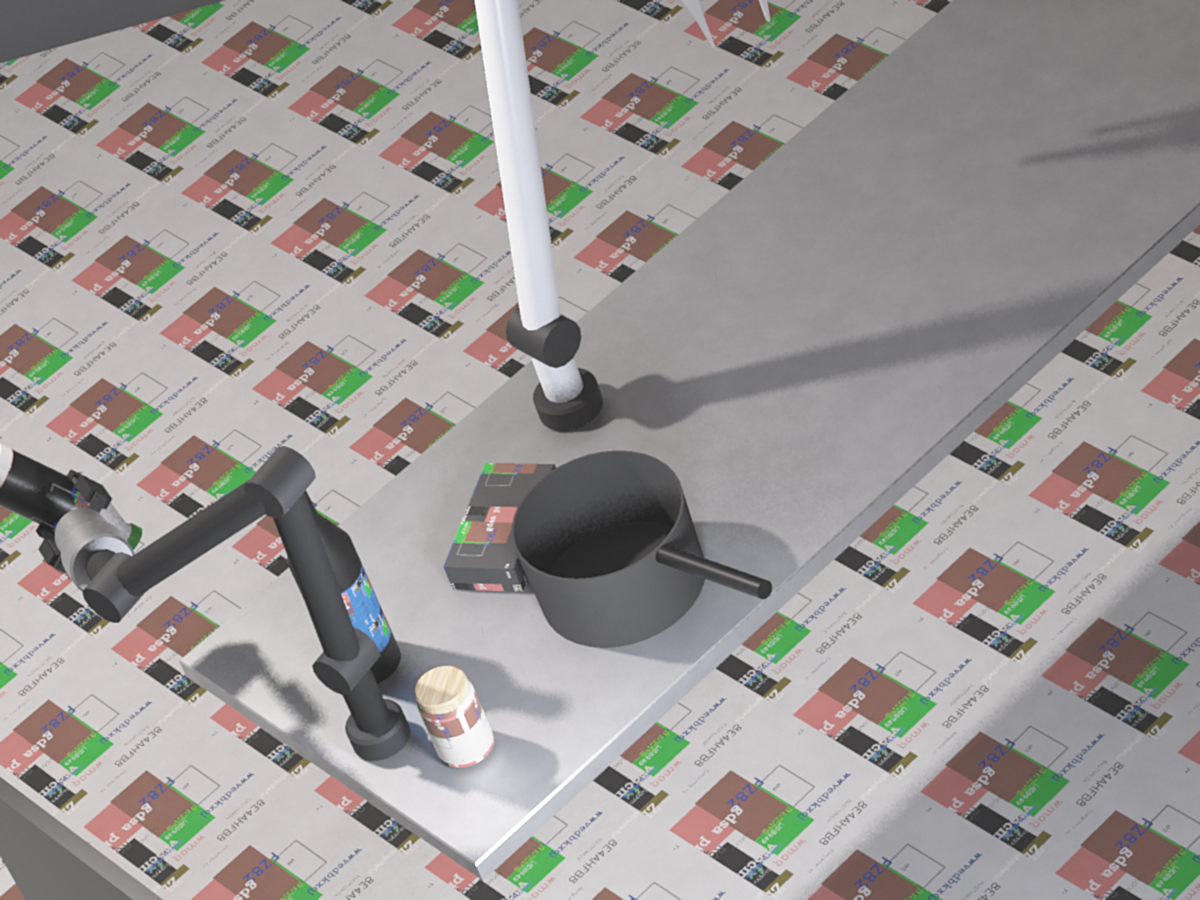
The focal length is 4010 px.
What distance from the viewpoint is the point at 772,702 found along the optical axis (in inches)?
210.31

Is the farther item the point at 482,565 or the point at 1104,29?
the point at 1104,29

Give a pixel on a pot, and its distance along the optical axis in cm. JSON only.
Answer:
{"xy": [615, 550], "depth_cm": 459.5}

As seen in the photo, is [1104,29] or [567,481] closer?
[567,481]

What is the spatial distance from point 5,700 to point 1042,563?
4.917 ft

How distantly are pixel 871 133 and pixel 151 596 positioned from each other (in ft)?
4.63

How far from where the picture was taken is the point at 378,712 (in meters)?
4.43

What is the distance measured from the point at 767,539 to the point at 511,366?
57.56 inches

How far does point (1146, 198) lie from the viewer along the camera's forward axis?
188.46 inches

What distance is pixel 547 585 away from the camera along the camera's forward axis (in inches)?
175.19

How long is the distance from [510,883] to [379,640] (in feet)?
2.66

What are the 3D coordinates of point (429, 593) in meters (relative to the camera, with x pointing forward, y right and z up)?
(4.631, -0.197, -0.166)

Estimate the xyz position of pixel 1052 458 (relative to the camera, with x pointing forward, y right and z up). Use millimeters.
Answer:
(5526, 623, -12)

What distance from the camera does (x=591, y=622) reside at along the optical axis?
14.653 ft

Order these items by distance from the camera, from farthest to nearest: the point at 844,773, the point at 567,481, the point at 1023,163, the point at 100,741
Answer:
the point at 100,741 > the point at 844,773 > the point at 1023,163 > the point at 567,481

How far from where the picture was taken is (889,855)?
16.741ft

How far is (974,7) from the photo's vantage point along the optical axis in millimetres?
5129

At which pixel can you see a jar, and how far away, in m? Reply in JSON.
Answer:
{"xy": [453, 717], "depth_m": 4.360}

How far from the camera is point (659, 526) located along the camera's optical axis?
4604 millimetres
